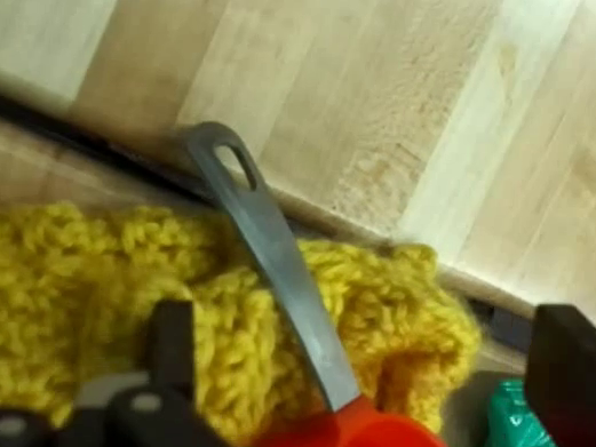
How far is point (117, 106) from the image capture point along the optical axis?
0.198 m

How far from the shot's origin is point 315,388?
0.192 m

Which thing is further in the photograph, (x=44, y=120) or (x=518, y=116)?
(x=518, y=116)

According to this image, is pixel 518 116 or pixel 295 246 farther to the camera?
pixel 518 116

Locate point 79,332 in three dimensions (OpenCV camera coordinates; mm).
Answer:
(-43, 22, 162)

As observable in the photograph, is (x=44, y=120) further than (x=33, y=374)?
Yes

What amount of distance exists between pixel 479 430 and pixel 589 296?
6.2 cm

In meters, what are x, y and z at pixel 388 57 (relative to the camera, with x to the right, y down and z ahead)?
(0.024, -0.045, 0.234)

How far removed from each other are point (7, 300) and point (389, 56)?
0.127 meters

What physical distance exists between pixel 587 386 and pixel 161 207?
101 mm

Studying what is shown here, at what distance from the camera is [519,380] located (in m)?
0.272

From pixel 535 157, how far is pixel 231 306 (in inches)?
5.10

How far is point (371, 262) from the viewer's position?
21.4 centimetres

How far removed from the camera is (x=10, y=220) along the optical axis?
7.01 inches

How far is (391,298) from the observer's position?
0.680ft

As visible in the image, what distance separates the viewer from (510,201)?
0.270 metres

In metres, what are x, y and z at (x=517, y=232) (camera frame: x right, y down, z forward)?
(0.069, 0.003, 0.274)

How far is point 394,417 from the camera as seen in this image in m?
0.196

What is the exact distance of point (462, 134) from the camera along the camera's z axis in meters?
0.253

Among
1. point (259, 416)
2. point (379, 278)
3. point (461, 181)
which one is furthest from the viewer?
point (461, 181)

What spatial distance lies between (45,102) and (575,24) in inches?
6.43

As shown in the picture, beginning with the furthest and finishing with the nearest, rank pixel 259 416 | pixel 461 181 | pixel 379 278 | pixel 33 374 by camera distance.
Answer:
pixel 461 181 → pixel 379 278 → pixel 259 416 → pixel 33 374

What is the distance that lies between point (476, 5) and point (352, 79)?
0.045 meters
